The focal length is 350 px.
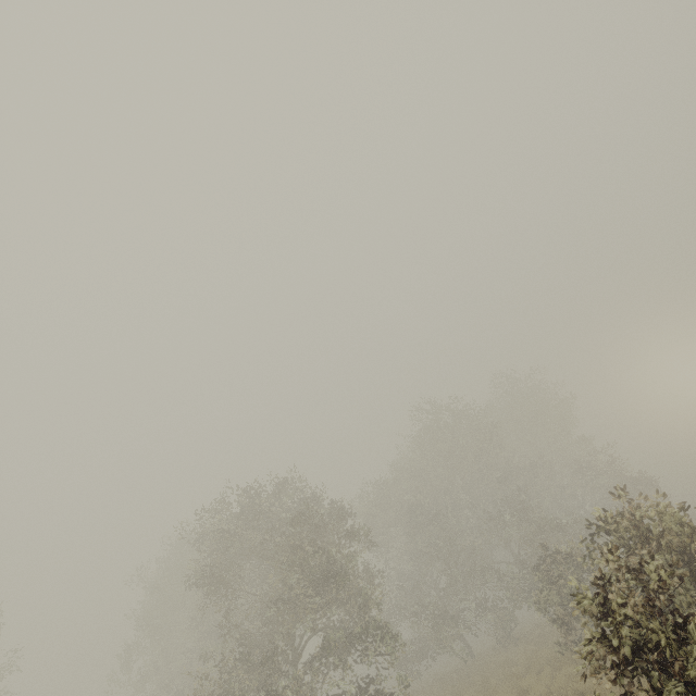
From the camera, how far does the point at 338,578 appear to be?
13711 millimetres

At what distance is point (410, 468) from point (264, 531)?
20.1m

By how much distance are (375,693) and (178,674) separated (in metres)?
24.2

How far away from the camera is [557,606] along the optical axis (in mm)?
13734

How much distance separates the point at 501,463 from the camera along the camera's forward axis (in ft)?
98.4

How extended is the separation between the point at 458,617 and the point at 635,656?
2477 centimetres

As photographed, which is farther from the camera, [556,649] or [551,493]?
[551,493]

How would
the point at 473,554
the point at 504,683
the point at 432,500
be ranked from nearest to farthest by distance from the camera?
the point at 504,683
the point at 473,554
the point at 432,500

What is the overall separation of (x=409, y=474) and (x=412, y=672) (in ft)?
44.9

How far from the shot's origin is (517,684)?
44.9ft

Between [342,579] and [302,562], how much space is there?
169 centimetres

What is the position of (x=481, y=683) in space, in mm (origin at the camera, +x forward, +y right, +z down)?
(17297, 6621, 16675)

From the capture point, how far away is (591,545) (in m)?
8.50

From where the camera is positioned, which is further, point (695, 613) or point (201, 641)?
point (201, 641)

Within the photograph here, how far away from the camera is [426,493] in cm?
2775

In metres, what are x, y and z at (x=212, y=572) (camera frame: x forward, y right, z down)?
(15.73, -6.12, 10.15)

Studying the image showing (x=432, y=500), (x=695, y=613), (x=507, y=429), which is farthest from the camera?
(x=507, y=429)

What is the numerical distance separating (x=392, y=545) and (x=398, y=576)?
272cm

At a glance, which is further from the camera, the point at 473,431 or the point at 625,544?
the point at 473,431

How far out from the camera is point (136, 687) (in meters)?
25.4

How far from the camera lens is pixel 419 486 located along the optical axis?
28.1 meters

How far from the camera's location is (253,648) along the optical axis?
17125mm
